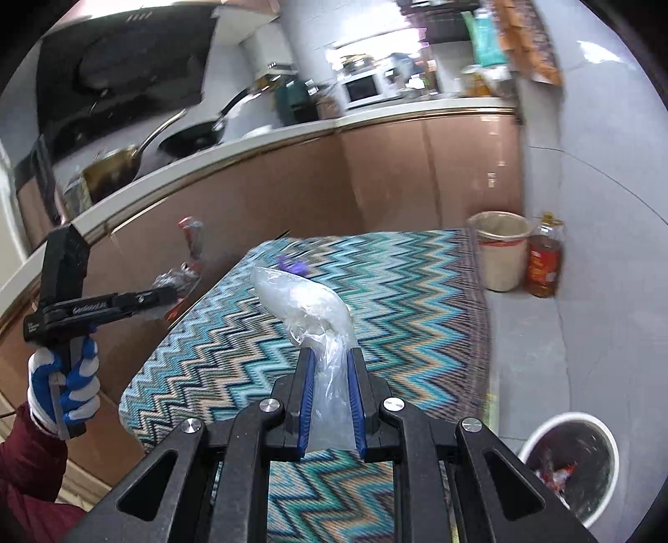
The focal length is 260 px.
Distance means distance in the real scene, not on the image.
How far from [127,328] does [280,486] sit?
54.6 centimetres

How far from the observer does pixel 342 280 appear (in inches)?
18.43

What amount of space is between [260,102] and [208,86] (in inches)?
16.98

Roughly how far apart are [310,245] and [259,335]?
295 millimetres

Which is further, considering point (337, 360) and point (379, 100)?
point (379, 100)

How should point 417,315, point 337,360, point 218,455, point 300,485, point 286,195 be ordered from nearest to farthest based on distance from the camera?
1. point 218,455
2. point 337,360
3. point 300,485
4. point 417,315
5. point 286,195

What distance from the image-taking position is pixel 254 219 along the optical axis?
2.672 feet

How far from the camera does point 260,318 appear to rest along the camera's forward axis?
442 mm

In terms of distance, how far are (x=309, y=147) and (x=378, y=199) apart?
1.654 feet

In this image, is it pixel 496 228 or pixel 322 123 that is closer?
pixel 496 228

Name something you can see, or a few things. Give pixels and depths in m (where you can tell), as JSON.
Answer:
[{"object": "clear plastic bag", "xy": [305, 301]}, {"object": "oil bottle", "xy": [542, 259], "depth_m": 0.755}, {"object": "white trash bin", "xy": [570, 460]}]

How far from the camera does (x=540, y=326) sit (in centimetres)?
73.7

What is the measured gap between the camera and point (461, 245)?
438 mm

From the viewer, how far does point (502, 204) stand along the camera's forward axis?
3.238 ft

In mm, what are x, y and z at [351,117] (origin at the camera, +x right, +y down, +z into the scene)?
(110, -889, 1098)

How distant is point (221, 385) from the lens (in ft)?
1.087

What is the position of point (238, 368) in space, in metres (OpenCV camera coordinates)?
(-0.137, 0.116, 0.354)

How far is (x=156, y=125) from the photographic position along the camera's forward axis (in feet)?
2.801
